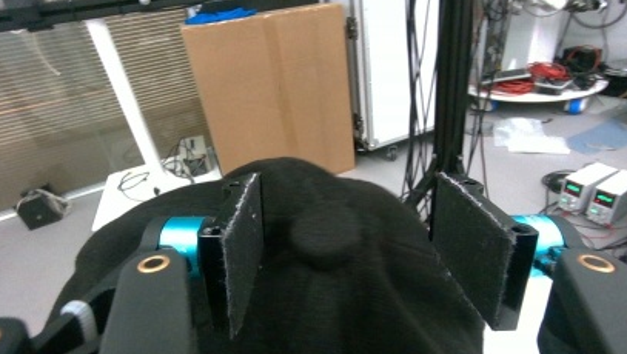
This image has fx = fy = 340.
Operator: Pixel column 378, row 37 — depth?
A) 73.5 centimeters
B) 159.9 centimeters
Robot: B)
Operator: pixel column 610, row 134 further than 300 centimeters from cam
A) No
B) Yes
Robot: A)
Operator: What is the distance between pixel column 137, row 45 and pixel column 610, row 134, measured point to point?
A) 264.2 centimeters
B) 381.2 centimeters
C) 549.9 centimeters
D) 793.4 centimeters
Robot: A)
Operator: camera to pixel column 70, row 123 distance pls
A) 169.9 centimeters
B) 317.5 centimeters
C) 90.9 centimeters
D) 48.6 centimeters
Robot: A)
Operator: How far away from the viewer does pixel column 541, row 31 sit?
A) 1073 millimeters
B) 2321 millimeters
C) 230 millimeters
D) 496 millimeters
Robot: B)
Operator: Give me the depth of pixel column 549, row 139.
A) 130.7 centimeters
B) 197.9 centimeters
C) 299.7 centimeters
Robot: B)
